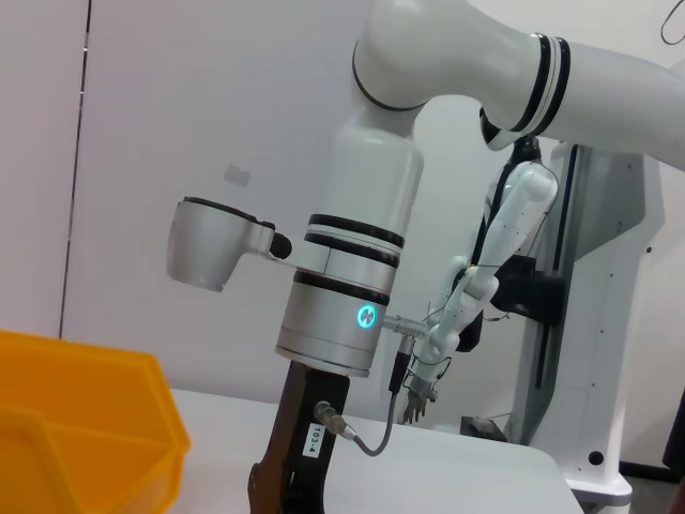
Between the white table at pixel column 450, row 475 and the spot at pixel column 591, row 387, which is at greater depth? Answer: the spot at pixel column 591, row 387
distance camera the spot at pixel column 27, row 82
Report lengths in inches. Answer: approximately 27.1 inches
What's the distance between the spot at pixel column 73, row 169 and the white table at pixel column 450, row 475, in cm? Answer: approximately 56.4 centimeters
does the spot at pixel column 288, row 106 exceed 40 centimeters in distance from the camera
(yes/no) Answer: yes
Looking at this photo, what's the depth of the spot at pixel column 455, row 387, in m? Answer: approximately 2.707 meters
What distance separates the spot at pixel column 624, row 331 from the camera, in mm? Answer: approximately 1909 millimeters
